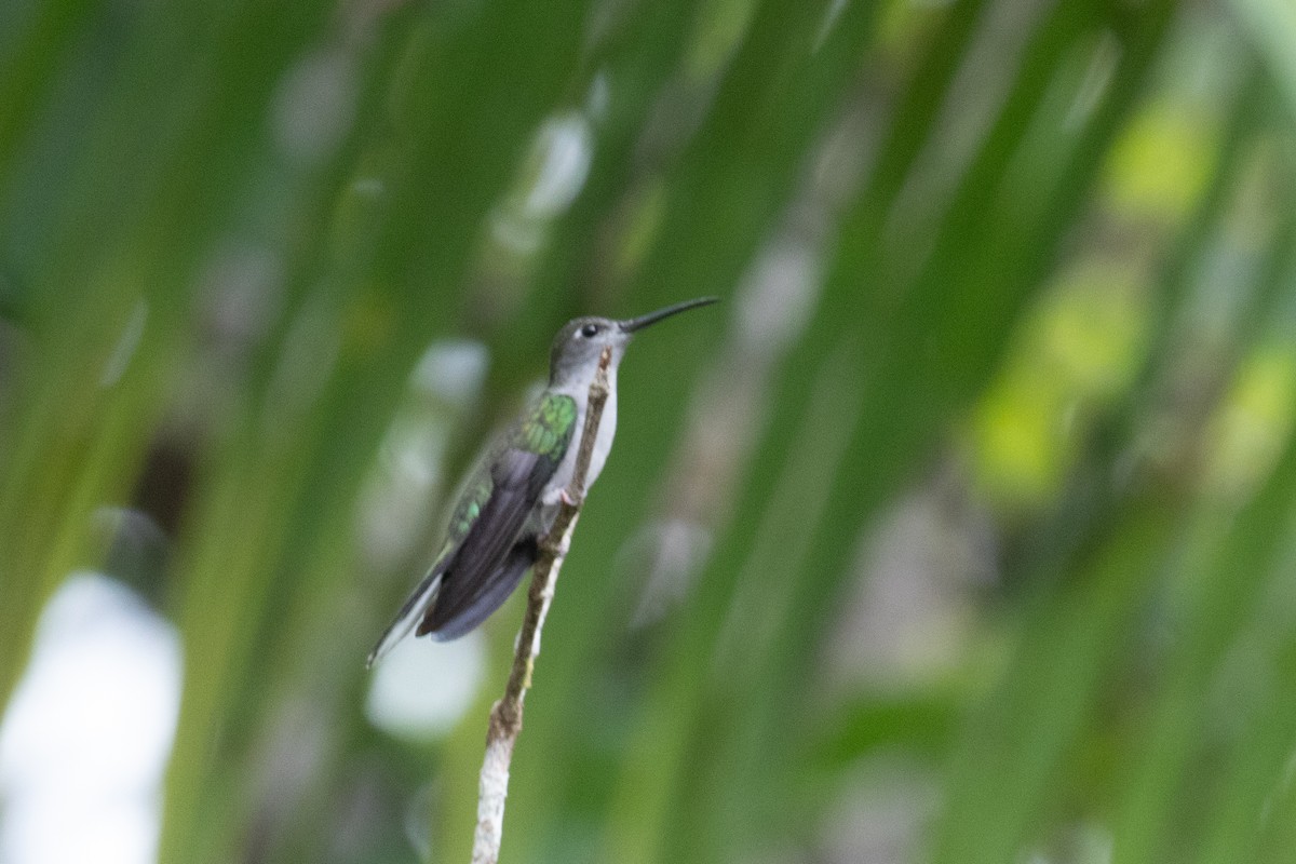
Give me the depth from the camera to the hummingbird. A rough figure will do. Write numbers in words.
fifty-seven centimetres
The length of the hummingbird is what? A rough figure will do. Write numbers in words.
twelve centimetres
